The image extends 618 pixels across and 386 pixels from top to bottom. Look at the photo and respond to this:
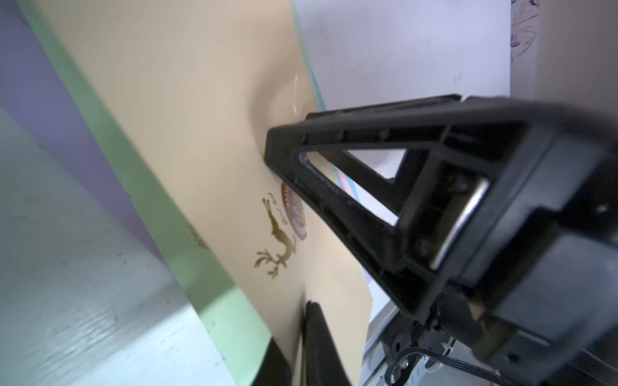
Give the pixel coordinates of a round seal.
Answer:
(296, 214)

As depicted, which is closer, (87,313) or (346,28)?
(87,313)

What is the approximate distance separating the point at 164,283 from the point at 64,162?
0.061m

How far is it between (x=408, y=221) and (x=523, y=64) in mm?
486

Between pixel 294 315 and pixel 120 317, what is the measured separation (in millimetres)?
80

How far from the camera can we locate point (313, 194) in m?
0.093

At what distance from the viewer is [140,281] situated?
10.0cm

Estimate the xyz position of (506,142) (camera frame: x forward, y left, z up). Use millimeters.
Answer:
(51, -48, 11)

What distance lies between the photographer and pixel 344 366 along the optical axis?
14.8 centimetres

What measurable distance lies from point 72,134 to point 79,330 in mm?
75

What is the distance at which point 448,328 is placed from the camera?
234mm

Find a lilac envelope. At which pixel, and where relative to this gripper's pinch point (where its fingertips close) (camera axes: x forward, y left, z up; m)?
[50,83], offset (-0.021, 0.088, 0.085)

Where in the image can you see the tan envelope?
(184, 116)

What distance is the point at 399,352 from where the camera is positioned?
21.7 centimetres

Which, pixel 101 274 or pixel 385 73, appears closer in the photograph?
pixel 101 274

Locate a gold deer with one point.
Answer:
(280, 237)

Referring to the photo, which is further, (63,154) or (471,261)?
(63,154)

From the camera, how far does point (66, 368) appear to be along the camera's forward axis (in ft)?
0.293

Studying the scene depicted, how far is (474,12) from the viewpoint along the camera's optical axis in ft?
0.818

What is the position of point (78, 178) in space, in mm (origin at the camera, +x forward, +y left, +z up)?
(84, 88, 4)

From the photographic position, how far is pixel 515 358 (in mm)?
63
